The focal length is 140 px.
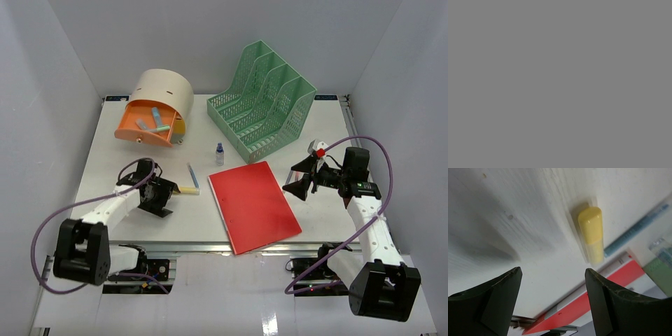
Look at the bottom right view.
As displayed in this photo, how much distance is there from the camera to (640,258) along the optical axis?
1.006ft

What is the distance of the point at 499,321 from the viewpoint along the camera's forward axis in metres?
0.10

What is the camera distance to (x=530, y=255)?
15.8 cm

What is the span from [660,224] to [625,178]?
0.482 feet

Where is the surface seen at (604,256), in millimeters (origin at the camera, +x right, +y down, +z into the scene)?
(76, 5, 222)

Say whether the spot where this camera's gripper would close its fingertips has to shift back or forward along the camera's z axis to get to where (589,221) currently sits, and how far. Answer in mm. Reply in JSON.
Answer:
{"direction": "back", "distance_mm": 23}

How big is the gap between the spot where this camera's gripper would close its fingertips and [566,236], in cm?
4.1

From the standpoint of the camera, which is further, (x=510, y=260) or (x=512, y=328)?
(x=512, y=328)

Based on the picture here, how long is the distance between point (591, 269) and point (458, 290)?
0.15 meters

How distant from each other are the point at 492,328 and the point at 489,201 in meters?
0.09

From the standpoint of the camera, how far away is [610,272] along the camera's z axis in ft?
0.83

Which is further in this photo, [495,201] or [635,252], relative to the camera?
[635,252]

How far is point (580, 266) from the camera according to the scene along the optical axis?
22.5cm

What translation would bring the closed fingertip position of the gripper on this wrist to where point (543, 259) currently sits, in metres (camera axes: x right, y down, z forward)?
(-0.012, -0.009, 0.024)

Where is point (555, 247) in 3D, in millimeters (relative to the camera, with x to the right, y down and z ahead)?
(-2, -7, 165)

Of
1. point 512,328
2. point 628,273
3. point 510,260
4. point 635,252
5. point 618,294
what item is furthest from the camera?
point 512,328

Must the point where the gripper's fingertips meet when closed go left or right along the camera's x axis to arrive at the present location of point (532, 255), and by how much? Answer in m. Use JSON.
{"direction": "left", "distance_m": 0.024}

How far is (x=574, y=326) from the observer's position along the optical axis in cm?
71.9

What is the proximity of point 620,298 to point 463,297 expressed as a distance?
74 millimetres

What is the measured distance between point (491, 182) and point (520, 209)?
1.11 inches

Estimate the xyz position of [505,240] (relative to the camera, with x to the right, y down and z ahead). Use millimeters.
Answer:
(-49, -12, 129)

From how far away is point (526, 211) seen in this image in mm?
115

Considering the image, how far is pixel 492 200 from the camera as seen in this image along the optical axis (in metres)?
0.10

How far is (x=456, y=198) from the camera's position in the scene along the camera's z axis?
0.292 feet

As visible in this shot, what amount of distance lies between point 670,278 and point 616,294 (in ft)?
1.13

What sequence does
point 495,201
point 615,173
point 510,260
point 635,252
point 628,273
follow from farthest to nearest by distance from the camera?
point 628,273 → point 635,252 → point 510,260 → point 615,173 → point 495,201

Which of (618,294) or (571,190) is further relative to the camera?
(571,190)
